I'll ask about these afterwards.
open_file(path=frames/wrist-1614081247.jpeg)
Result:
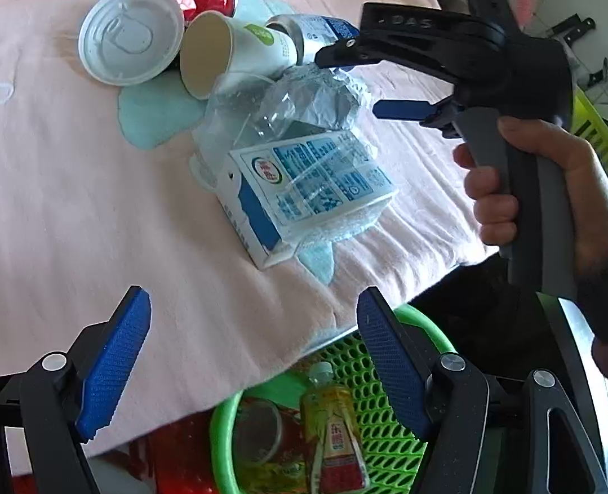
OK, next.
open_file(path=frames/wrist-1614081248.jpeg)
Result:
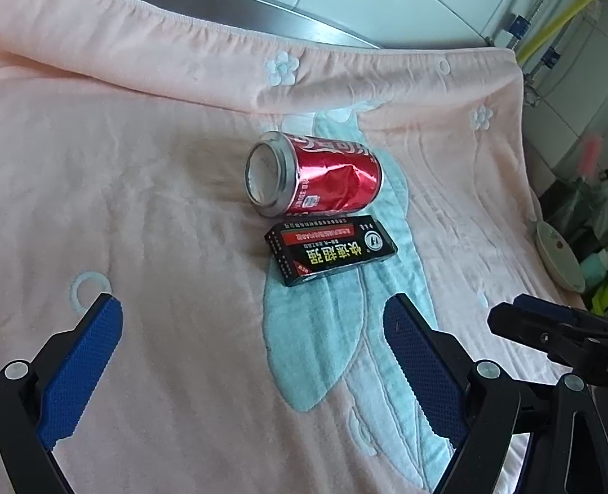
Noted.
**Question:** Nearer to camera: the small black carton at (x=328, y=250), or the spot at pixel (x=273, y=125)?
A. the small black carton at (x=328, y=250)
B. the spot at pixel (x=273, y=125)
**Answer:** A

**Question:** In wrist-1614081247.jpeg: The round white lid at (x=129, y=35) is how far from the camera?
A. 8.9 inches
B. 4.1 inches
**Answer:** A

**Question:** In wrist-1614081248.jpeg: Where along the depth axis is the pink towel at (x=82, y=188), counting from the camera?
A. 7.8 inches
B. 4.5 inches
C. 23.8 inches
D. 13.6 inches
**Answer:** A

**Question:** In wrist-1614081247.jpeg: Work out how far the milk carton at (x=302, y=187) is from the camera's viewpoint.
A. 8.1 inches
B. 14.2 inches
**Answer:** A

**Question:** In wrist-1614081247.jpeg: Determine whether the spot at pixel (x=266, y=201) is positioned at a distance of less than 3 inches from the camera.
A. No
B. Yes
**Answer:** A

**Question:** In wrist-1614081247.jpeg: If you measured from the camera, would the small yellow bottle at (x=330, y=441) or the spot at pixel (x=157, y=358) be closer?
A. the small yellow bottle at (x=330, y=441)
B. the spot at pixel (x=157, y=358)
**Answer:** B

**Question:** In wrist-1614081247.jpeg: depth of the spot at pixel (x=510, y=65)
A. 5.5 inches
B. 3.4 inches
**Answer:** A

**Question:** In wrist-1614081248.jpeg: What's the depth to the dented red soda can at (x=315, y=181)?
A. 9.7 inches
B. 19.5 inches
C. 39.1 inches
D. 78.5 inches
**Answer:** A

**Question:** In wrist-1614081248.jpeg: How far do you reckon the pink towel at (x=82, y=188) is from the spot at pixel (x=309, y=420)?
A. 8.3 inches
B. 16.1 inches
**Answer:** A

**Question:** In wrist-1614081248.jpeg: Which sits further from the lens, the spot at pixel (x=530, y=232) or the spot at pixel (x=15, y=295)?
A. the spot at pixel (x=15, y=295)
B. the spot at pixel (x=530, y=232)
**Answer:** B

